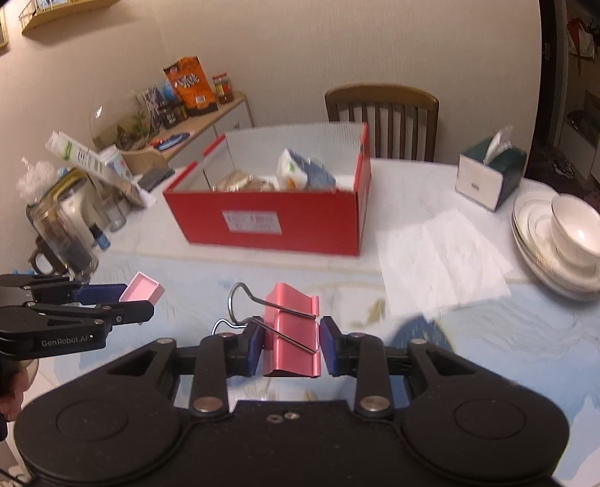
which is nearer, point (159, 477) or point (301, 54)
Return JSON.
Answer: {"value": "point (159, 477)"}
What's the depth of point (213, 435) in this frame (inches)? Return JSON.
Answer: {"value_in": 1.8}
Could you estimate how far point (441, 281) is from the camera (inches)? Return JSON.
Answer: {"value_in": 12.4}
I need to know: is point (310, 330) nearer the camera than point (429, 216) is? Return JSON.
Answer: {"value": true}
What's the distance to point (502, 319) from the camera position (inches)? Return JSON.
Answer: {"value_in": 10.3}
